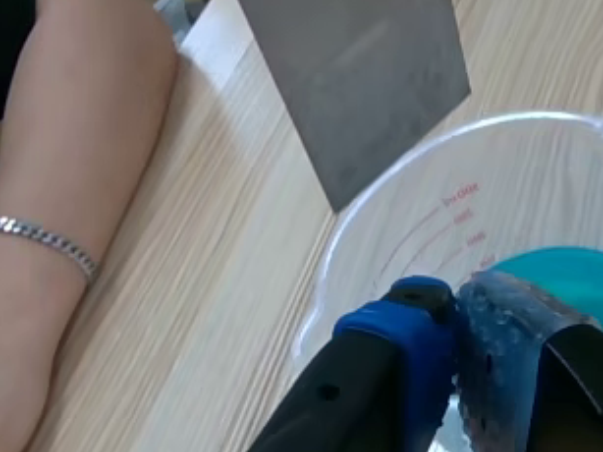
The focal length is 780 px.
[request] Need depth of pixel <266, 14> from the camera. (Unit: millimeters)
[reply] 120 mm
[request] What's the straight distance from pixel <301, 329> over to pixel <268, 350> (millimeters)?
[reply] 17 mm
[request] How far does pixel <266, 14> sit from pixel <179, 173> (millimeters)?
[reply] 342 mm
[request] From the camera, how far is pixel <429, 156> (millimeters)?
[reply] 222 mm
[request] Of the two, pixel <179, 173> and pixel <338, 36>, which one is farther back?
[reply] Pixel <179, 173>
